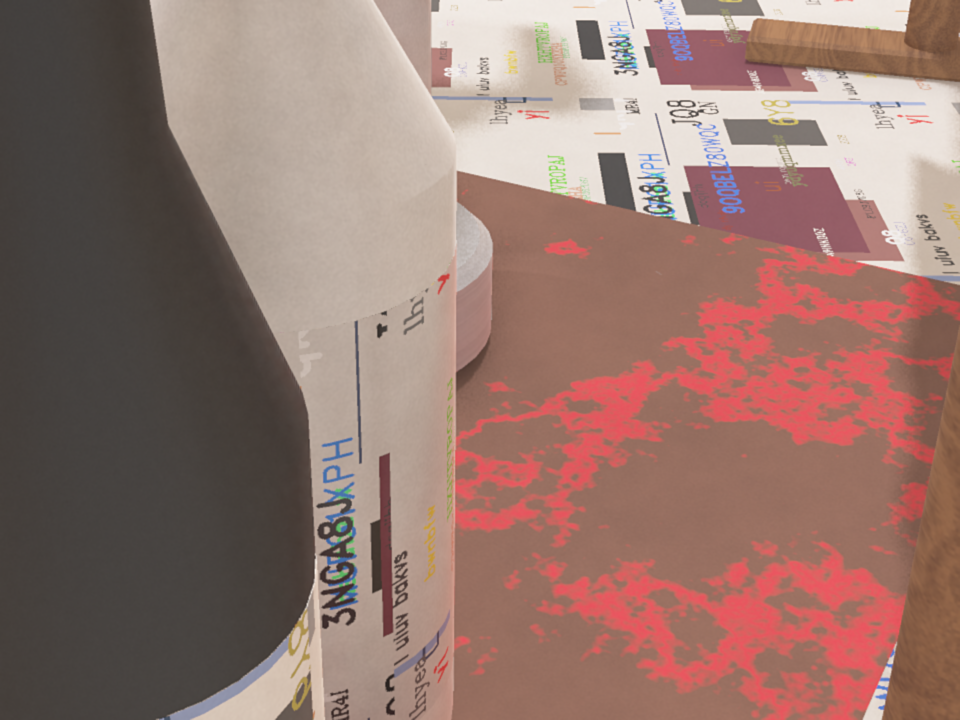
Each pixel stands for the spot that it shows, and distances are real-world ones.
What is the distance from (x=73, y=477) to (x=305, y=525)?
3.7 cm

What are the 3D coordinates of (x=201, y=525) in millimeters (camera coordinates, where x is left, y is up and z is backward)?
(31, -19, -176)

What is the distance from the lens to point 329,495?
0.281m

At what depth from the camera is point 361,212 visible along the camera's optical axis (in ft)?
0.840

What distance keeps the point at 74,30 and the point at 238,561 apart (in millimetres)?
63

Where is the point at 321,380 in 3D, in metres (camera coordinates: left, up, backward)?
(0.027, -0.004, -0.268)

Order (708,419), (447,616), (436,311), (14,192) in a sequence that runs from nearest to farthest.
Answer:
(14,192) → (436,311) → (447,616) → (708,419)

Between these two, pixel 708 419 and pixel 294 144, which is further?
pixel 708 419

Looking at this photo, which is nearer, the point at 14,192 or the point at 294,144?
the point at 14,192

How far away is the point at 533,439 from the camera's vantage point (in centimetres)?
44.2

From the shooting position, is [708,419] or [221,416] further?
[708,419]

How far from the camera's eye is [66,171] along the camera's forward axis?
0.162m

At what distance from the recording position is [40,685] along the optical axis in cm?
17.7

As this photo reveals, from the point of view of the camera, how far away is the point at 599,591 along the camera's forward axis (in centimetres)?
38.5

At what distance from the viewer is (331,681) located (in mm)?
303

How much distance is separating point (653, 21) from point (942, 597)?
0.550m

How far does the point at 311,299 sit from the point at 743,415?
22.2cm

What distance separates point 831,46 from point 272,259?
494mm

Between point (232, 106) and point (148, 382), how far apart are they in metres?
0.091

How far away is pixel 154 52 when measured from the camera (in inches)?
6.68

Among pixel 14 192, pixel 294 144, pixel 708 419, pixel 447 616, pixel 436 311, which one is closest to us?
pixel 14 192

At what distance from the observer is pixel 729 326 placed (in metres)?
0.499

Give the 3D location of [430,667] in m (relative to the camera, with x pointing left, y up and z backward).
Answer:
(0.010, -0.063, -0.322)
